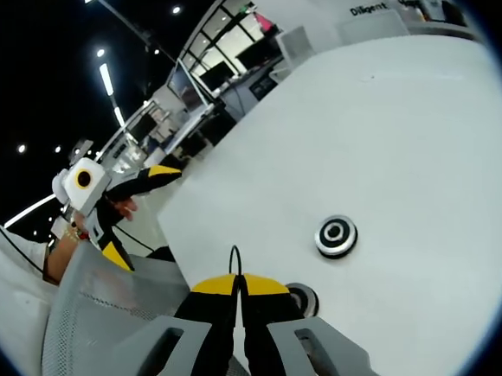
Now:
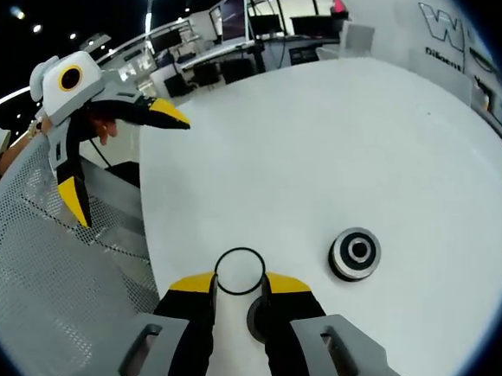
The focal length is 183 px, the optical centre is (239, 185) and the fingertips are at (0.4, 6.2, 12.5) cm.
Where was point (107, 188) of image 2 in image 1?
[153, 271]
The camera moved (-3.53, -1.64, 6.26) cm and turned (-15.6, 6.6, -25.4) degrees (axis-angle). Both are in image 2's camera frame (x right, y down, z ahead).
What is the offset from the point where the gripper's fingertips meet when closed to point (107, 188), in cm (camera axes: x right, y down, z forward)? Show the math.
Match in image 1: (153, 271)
Lens distortion: too large to triangulate
Depth ≈ 21.9 cm
Right of the camera ≈ -19.3 cm
Down from the camera ≈ 0.6 cm
Offset = (right, down, depth) - fingertips = (-19.3, 0.6, 21.9) - (0.4, 6.2, 12.5) = (-19.7, -5.6, 9.4) cm
Would the fingertips close on that exact spot? no
